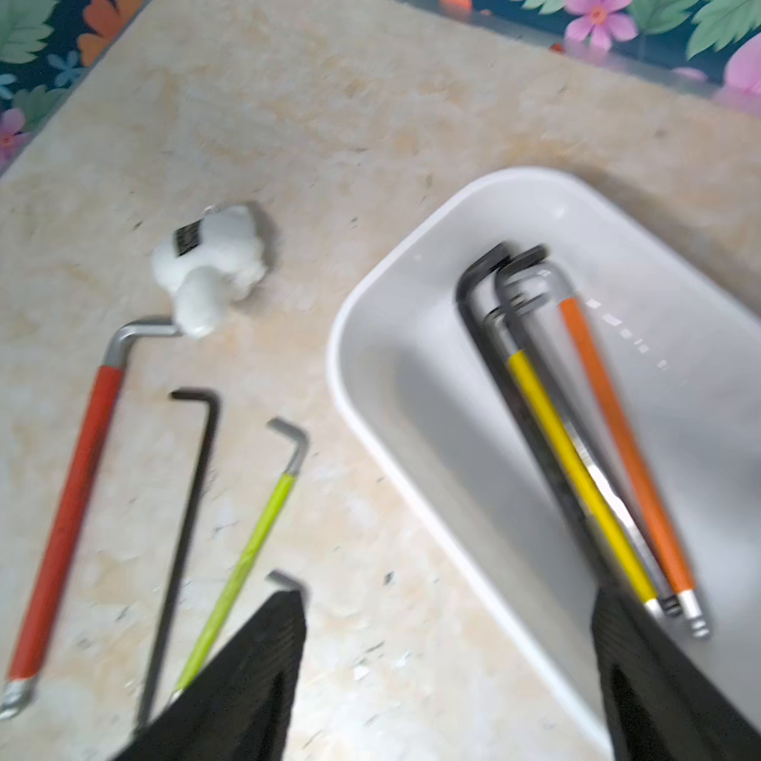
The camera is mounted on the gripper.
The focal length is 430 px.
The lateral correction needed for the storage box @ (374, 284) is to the left.
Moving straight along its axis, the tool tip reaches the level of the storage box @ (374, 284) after 16 cm.
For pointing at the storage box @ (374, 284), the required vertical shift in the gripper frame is up.
